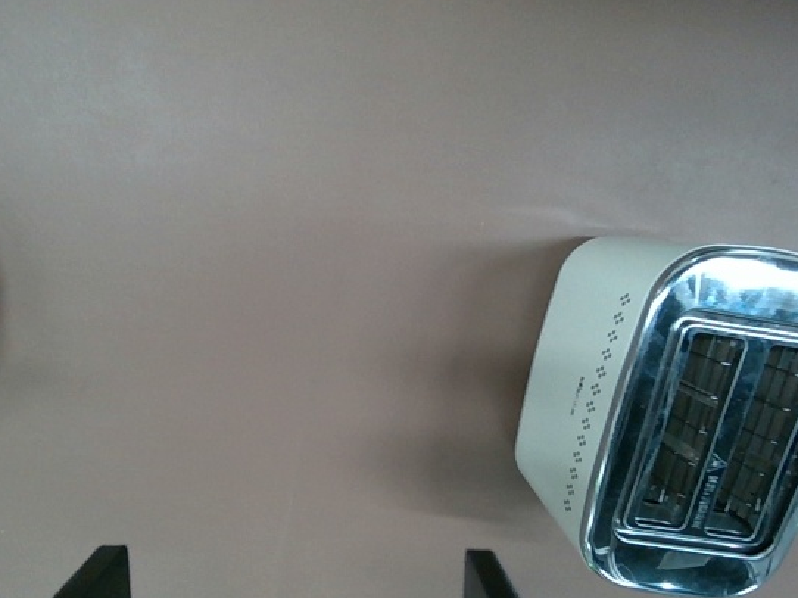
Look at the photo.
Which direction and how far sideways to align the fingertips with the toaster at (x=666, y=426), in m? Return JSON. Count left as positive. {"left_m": -0.252}
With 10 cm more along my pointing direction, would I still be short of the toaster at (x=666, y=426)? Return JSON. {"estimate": true}
